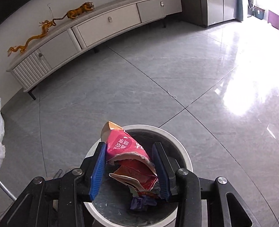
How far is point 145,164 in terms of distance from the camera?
0.353ft

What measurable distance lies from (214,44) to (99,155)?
49.29 inches

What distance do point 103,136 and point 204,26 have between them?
159.9 centimetres

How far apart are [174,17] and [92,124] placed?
160.1 cm

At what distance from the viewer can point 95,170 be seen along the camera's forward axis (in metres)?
0.082

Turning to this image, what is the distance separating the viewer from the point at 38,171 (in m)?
0.565

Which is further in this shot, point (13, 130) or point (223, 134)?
point (13, 130)

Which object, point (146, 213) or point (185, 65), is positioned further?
point (185, 65)

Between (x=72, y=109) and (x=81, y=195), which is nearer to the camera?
(x=81, y=195)

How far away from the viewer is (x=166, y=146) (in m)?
0.310

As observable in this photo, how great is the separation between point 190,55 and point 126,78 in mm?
505

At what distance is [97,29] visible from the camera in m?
0.930

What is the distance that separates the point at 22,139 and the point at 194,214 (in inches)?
44.79

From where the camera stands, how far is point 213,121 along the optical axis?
1.885 feet

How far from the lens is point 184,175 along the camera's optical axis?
0.249 feet

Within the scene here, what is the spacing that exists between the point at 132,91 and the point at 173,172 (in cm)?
71.9

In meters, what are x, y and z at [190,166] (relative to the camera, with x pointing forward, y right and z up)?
(0.250, 0.104, -0.106)

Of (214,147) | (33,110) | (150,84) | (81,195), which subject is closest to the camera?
(81,195)

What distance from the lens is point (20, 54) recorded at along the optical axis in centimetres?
74.1

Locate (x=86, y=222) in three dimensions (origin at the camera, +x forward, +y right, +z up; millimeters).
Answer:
(307, -161, -353)

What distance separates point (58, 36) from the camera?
78.7 cm

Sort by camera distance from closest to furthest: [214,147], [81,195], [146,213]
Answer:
[81,195] < [146,213] < [214,147]

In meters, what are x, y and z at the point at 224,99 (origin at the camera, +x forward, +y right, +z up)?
(0.627, 0.459, 0.070)
